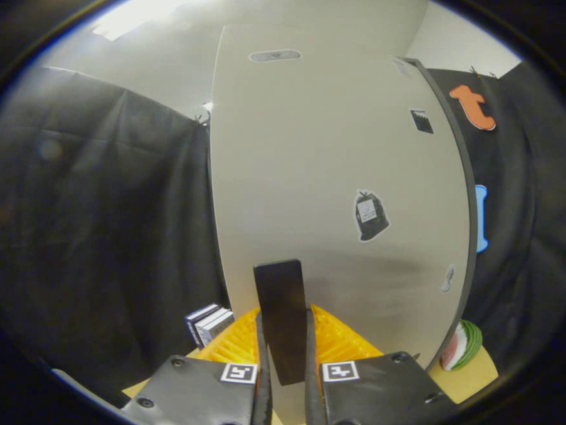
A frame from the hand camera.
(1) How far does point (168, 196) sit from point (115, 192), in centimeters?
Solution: 26.9 cm
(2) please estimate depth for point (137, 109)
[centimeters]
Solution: 67.8 cm
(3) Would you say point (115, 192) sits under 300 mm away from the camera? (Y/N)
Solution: N
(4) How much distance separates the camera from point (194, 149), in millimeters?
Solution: 1062 mm
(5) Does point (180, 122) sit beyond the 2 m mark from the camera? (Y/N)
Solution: N
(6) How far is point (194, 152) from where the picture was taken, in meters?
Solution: 1.059 m
